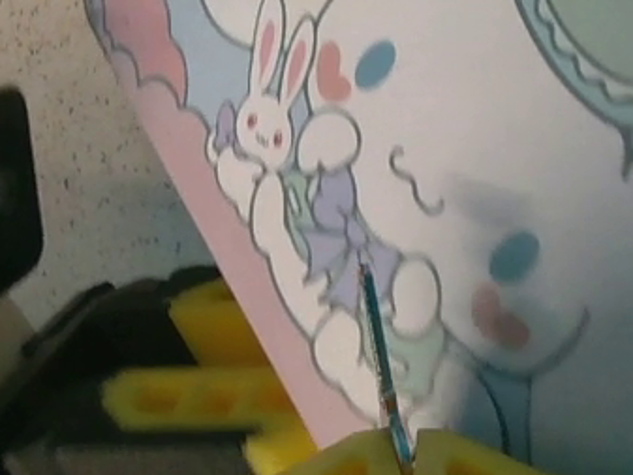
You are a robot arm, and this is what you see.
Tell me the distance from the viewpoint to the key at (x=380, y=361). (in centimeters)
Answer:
9.8 cm.
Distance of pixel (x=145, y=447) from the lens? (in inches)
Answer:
5.1 in.
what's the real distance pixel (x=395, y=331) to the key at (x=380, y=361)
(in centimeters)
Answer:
0.6 cm.
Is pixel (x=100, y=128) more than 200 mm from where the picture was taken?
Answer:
Yes.
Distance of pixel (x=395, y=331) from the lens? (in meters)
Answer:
0.102 m.
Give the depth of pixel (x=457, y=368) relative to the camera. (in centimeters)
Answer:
9.6 cm.
